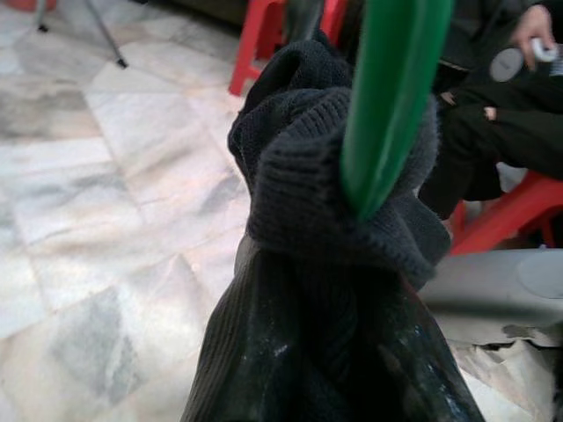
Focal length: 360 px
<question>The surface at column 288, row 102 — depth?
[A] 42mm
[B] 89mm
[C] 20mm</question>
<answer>[B]</answer>
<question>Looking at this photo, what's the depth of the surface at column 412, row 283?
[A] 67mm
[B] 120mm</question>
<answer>[A]</answer>
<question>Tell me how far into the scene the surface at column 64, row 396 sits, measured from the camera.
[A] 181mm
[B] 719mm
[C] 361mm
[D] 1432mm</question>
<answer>[B]</answer>
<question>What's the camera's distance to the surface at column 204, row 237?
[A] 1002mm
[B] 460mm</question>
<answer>[A]</answer>
